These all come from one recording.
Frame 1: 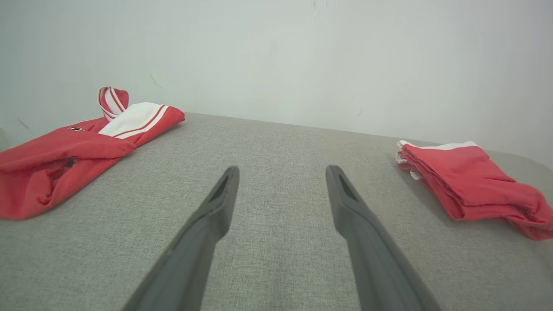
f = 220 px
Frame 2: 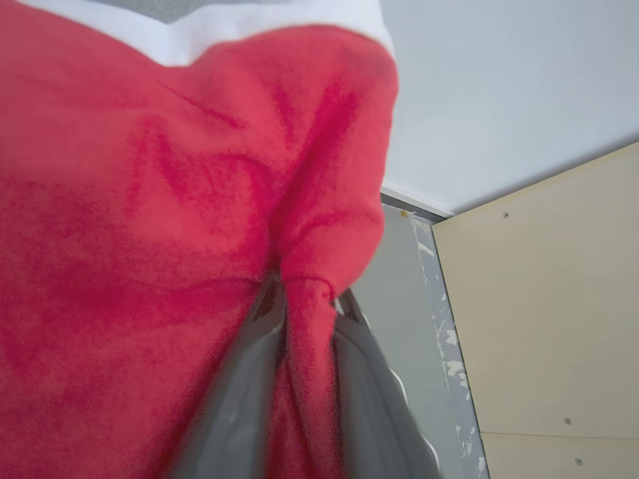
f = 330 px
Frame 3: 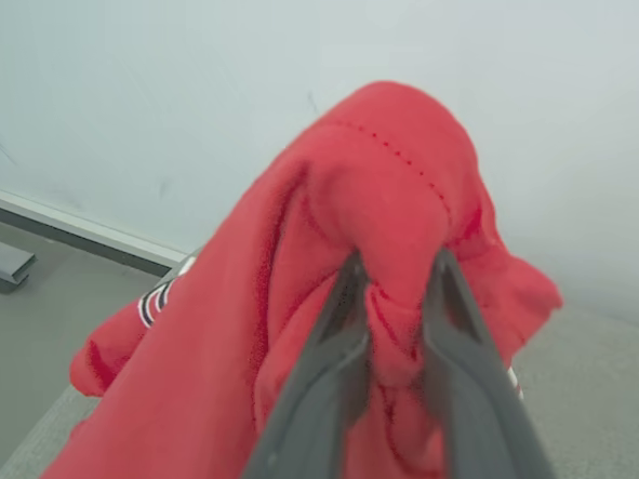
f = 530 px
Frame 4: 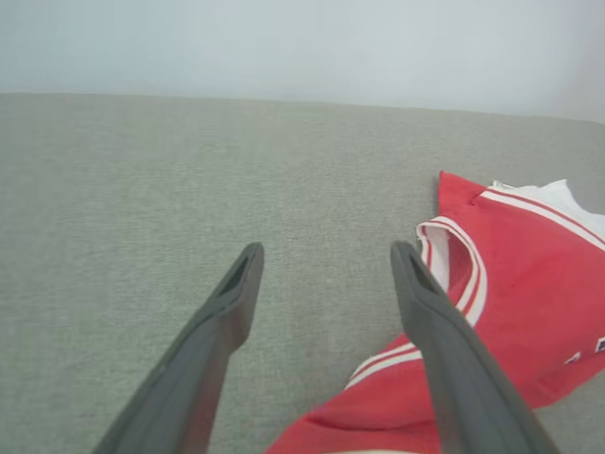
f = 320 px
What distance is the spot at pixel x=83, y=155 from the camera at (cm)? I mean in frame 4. Depth: 28.5 cm.
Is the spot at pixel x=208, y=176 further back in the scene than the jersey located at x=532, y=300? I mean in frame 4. Yep.
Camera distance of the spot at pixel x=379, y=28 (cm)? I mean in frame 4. The spot at pixel x=379, y=28 sits about 48.9 cm away.
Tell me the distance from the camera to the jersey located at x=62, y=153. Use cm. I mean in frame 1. Around 24.6 cm.
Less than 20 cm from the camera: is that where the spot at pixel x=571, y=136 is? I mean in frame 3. Nope.
